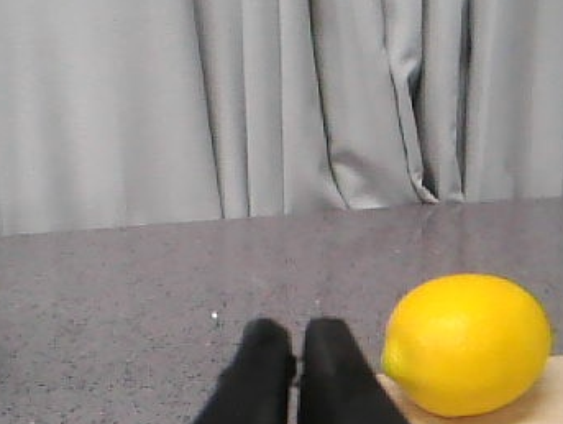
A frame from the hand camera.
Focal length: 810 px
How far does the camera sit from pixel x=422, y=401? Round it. roughly 0.38 metres
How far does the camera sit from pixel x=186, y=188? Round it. roughly 0.73 metres
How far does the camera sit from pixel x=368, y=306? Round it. roughly 0.56 metres
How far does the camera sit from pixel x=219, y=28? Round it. roughly 0.70 metres
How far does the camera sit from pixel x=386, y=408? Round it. roughly 0.09 metres
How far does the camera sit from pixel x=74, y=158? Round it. roughly 0.72 metres
